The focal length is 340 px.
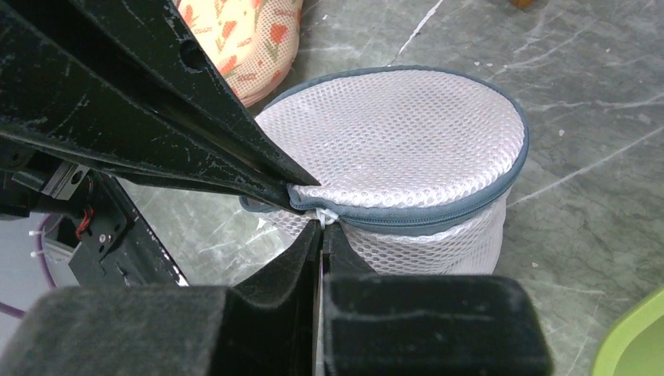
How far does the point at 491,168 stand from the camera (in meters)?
0.143

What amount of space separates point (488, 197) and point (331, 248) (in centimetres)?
7.5

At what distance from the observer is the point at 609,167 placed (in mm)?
257

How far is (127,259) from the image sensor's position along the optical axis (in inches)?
16.39

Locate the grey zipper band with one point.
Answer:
[438,215]

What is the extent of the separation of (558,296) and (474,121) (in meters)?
0.176

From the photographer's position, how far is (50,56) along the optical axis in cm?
6.8

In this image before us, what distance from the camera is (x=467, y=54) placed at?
0.311m

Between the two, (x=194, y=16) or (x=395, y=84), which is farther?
(x=194, y=16)

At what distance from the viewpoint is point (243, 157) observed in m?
0.122

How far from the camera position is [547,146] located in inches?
10.80

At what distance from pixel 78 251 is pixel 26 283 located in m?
0.109

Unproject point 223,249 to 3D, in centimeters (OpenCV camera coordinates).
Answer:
(-12.5, 6.9, 37.1)

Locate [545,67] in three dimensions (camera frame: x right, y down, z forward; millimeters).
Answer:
(176, -100, 285)

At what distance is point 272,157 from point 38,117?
0.225 ft

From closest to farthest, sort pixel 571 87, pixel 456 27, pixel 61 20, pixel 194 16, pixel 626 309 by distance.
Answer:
pixel 61 20, pixel 626 309, pixel 571 87, pixel 456 27, pixel 194 16

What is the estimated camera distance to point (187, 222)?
0.395m

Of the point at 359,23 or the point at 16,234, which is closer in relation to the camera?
the point at 359,23
